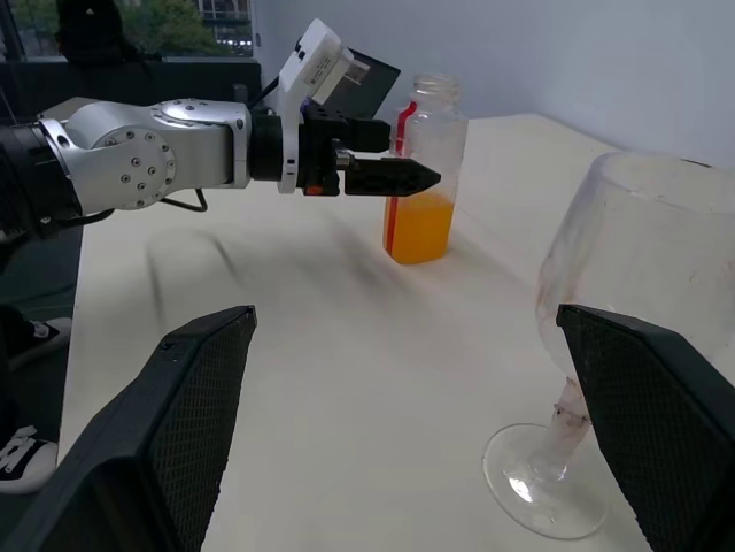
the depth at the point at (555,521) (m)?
0.23
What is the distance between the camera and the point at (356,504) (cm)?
23
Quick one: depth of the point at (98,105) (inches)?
12
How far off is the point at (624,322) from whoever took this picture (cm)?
9
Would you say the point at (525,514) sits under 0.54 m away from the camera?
yes
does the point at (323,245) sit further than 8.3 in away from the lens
yes
